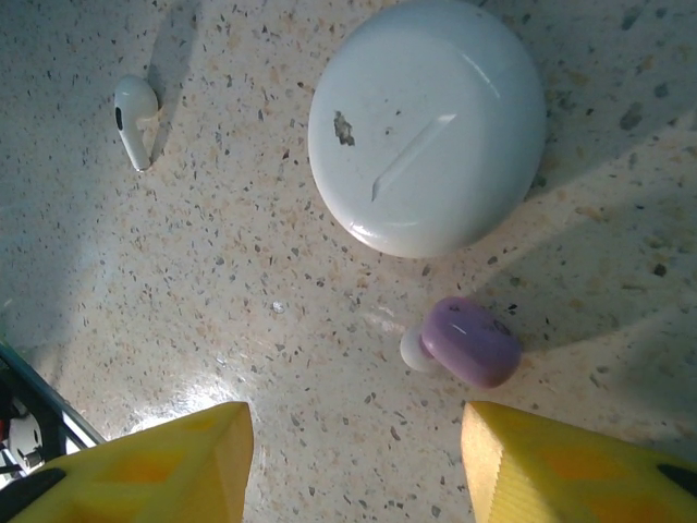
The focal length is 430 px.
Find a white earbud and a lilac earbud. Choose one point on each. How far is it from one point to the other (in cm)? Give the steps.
White earbud: at (134, 98), depth: about 14.6 cm
Lilac earbud: at (461, 337), depth: about 8.7 cm
Difference in the image plane: about 12.1 cm
Depth difference = 14.6 - 8.7 = 5.9 cm
Total distance = sqrt(difference in the image plane^2 + depth difference^2) = sqrt(12.1^2 + 5.9^2) = 13.5 cm
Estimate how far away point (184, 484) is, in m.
0.060
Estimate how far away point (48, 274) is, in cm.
24.8
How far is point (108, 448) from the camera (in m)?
0.070
